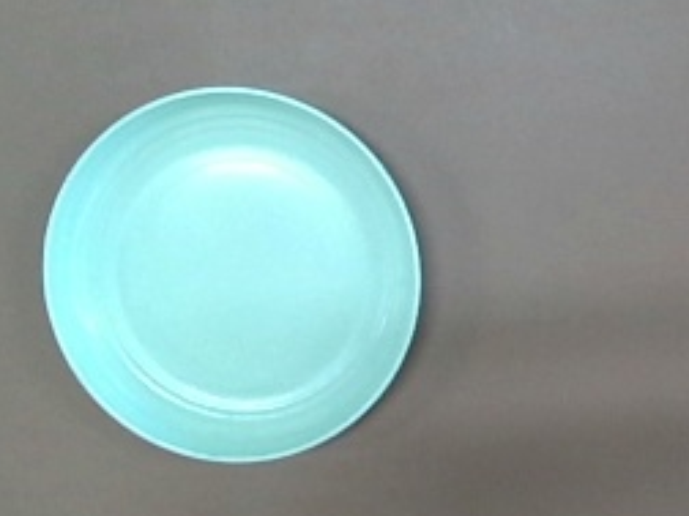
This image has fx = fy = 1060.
Need depth of the mint-green plate near (231, 236) from the camera.
I'd estimate 56.9 centimeters.
For the mint-green plate near (231, 236), is its width over 9 centimeters? (Y/N)
Y
